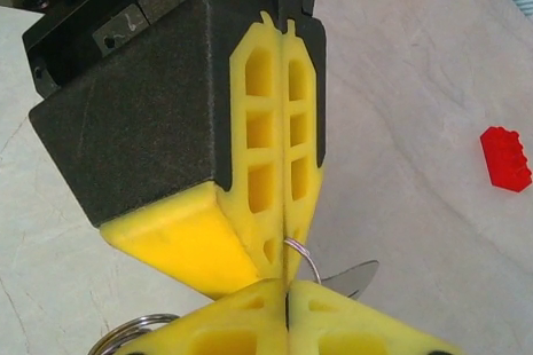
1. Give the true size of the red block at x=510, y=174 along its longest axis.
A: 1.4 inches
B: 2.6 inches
B
